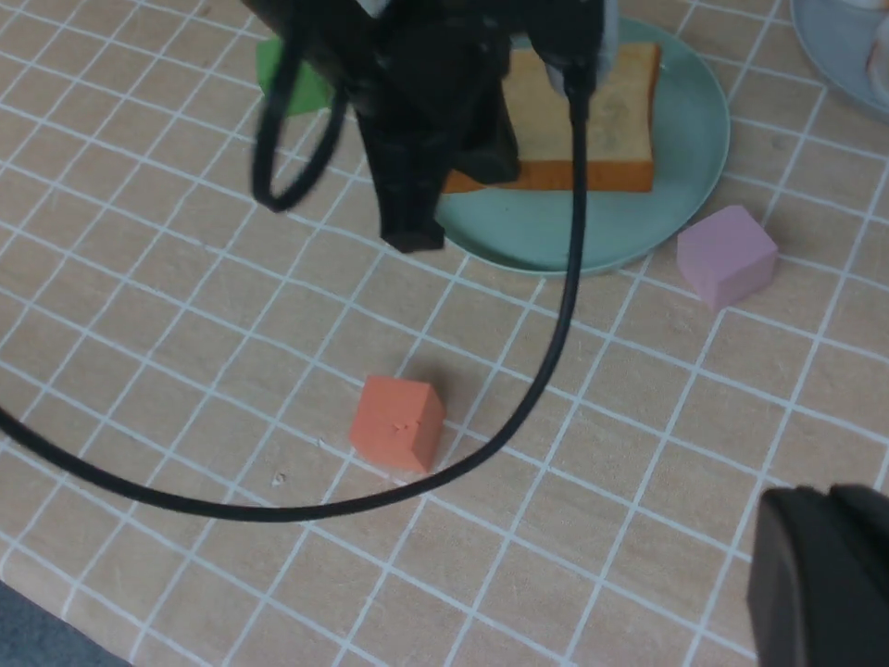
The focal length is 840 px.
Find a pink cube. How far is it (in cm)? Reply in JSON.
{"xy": [726, 244], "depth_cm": 42.1}
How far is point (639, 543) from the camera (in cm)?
40.0
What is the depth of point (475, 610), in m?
0.400
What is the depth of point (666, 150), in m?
0.488
